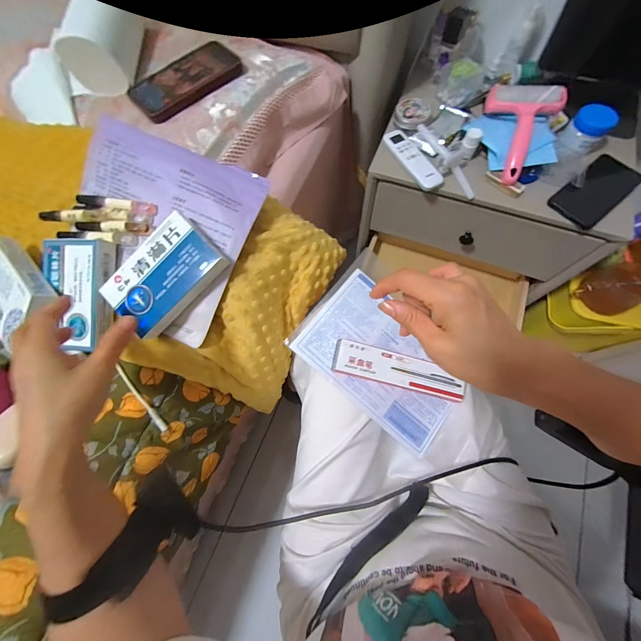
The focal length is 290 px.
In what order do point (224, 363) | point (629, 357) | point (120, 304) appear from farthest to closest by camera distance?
point (629, 357) → point (224, 363) → point (120, 304)

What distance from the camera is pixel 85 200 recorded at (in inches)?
14.73

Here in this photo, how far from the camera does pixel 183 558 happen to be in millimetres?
619

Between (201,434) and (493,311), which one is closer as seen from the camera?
(493,311)

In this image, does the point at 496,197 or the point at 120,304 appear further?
the point at 496,197

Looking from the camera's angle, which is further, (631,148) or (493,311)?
(631,148)

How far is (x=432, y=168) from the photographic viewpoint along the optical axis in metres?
0.504

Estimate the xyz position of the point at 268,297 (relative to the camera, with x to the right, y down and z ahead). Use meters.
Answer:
(-0.073, -0.032, 0.398)

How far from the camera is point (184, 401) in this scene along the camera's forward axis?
39.4cm

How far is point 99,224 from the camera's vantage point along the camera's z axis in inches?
14.18

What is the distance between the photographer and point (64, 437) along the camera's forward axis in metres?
0.210

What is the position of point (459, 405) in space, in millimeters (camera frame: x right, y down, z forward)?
(177, 108, 367)

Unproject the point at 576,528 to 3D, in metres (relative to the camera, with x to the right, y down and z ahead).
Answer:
(0.628, 0.510, 0.707)

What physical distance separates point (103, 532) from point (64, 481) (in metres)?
0.054

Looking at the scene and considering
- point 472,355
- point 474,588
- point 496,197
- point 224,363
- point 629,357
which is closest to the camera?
point 472,355

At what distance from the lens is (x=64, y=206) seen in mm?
392

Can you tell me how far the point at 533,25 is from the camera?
524mm

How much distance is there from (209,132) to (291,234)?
195 millimetres

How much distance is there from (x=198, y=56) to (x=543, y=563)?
79.9 centimetres

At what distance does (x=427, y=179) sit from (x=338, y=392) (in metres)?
0.398

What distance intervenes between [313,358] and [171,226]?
9.01 inches

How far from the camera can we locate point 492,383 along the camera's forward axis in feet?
0.651

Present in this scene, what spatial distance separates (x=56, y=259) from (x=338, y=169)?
1.883 ft
